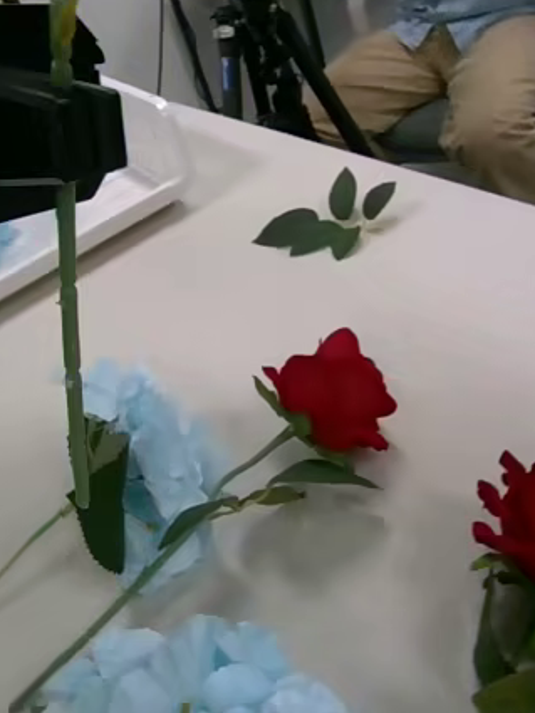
- depth from camera for pixel (163, 24)
Answer in centimeters.
- ~244.0 centimetres.
- If I'm looking through this camera, how far away is pixel (270, 442) in centimeters?
- ~47.9 centimetres.
- Tell me if pixel (460, 426) is nearer to the camera than 20 centimetres. (Y/N)
- N.
- what is distance between pixel (460, 426) and pixel (163, 24)
Answer in centimeters.
- ~241.4 centimetres.
